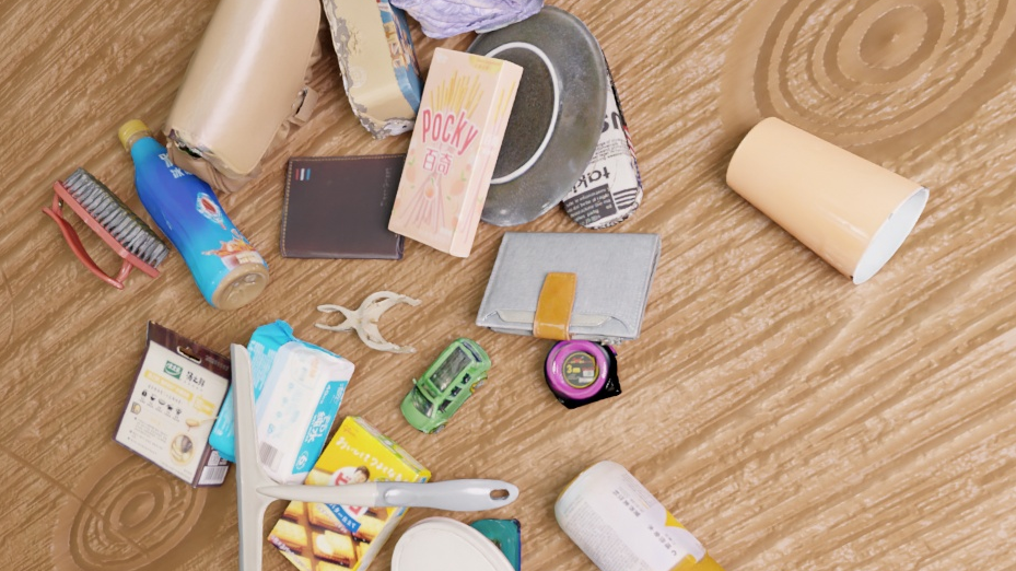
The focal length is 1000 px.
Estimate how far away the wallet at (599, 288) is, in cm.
79.1
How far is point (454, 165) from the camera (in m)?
0.813
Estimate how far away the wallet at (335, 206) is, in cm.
91.3
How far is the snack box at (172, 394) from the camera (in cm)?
94.9
